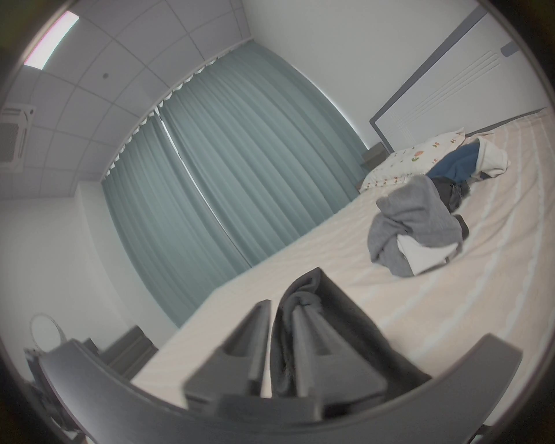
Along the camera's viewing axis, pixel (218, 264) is 153.9 centimetres out.
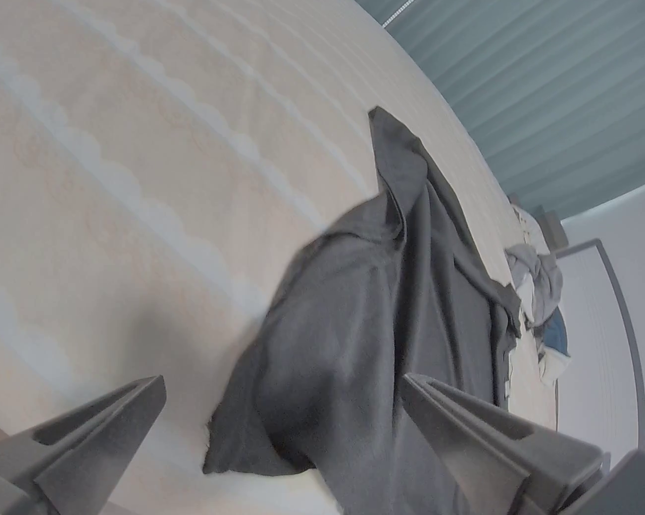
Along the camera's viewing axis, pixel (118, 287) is 8.3 centimetres out.
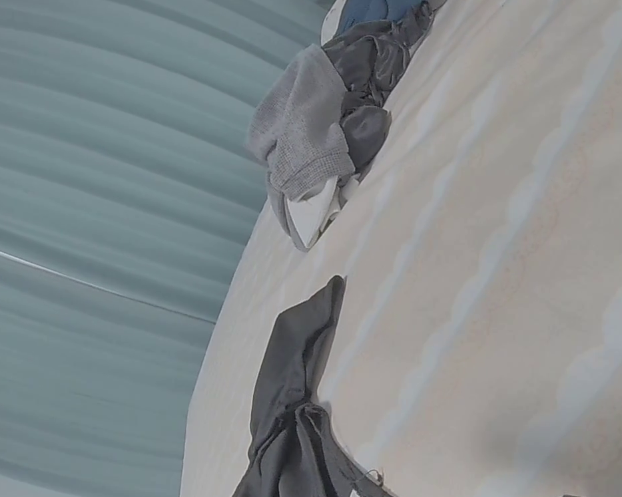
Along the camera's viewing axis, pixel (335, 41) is 44.2 centimetres out.
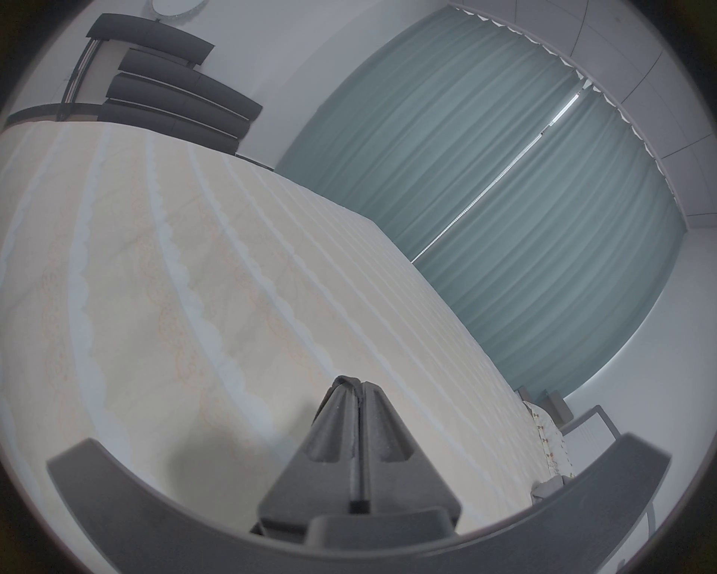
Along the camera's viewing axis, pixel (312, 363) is 15.5 centimetres out.
